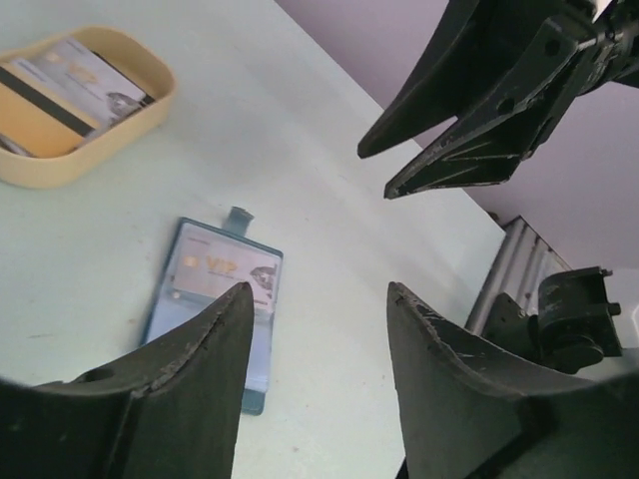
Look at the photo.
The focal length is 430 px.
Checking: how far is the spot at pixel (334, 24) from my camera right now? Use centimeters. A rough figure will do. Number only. 74
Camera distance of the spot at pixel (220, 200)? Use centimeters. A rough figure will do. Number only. 43
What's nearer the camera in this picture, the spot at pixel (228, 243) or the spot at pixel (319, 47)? spot at pixel (228, 243)
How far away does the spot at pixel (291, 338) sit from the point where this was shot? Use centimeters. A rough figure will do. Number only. 39
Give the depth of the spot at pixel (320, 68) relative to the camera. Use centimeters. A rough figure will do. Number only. 67
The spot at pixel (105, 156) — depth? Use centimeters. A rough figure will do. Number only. 38
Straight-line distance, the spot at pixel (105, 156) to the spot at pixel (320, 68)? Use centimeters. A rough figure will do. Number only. 40
